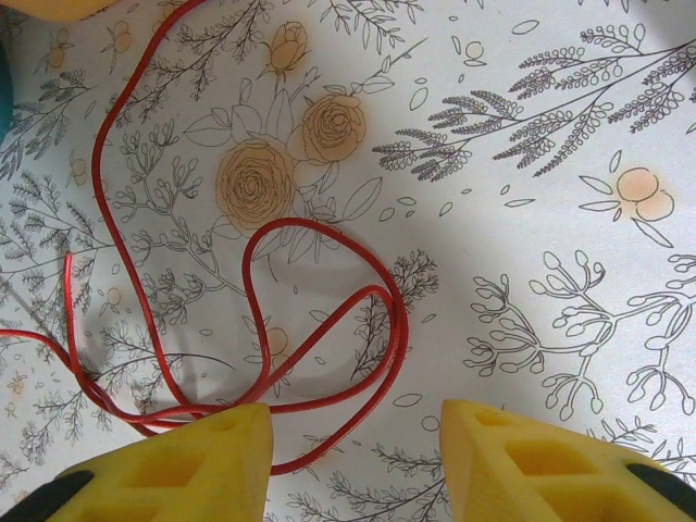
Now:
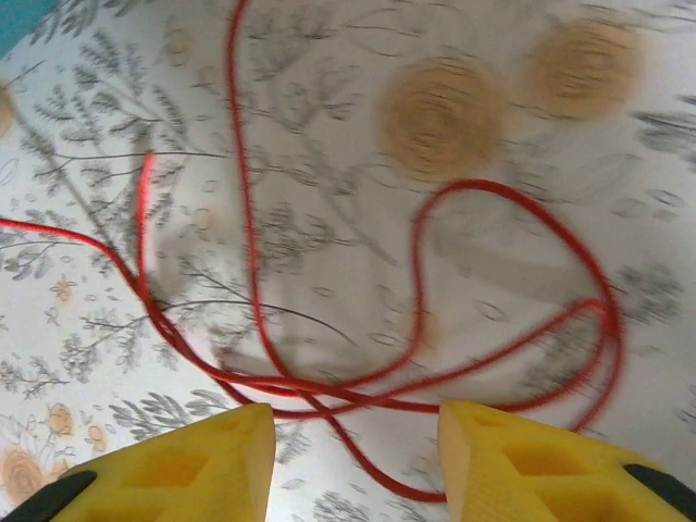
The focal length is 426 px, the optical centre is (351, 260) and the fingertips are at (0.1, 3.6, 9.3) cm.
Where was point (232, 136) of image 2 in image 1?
[124, 227]
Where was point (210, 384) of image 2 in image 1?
[137, 435]
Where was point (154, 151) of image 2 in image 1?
[73, 252]
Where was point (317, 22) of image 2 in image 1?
[165, 134]
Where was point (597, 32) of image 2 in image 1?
[335, 101]
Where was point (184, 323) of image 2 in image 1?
[112, 387]
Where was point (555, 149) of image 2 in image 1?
[331, 185]
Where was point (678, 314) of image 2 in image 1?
[438, 284]
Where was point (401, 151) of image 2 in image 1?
[236, 211]
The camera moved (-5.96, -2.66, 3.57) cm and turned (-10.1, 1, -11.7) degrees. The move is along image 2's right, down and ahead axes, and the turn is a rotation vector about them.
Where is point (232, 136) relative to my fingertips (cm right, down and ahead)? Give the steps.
Same point in image 1: (124, 227)
Lens distortion: small
Without the rotation = (124, 227) rotated by (10.1, -1, 11.7) degrees = (125, 100)
Disparity in x = 125 − 232 = -107 px
Pixels from centre = 125 − 351 = -226 px
Depth = (focal length × move right − pixels from centre × move ahead) / disparity = (426 × (-5.96) − (-226) × 3.57) / (-107) = (-2538.96 − (-806.82)) / (-107) = -1732.14 / (-107) = 16.2 cm
Right of the camera = (x − centre x) × depth / focal length = (232 − 351) × 16.2 / 426 = -4.5 cm
Down from the camera = (y − centre y) × depth / focal length = (136 − 260) × 16.2 / 426 = -4.7 cm
From the fingertips = (right, down, depth) − fingertips = (-4.5, -4.7, 16.2) − (0.1, 3.6, 9.3) = (-4.6, -8.3, 6.9) cm
Between the fingers? no
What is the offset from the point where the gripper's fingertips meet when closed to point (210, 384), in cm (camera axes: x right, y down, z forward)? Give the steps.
Same point in image 1: (137, 435)
Lens distortion: small
Without the rotation = (137, 435) rotated by (10.1, -1, 11.7) degrees = (115, 309)
Disparity in x = 115 − 210 = -95 px
Pixels from centre = 115 − 351 = -236 px
Depth = (focal length × move right − pixels from centre × move ahead) / disparity = (426 × (-5.96) − (-236) × 3.57) / (-95) = (-2538.96 − (-842.52)) / (-95) = -1696.44 / (-95) = 17.9 cm
Right of the camera = (x − centre x) × depth / focal length = (210 − 351) × 17.9 / 426 = -5.9 cm
Down from the camera = (y − centre y) × depth / focal length = (384 − 260) × 17.9 / 426 = 5.2 cm
From the fingertips = (right, down, depth) − fingertips = (-5.9, 5.2, 17.9) − (0.1, 3.6, 9.3) = (-6.0, 1.6, 8.6) cm
Between the fingers? no
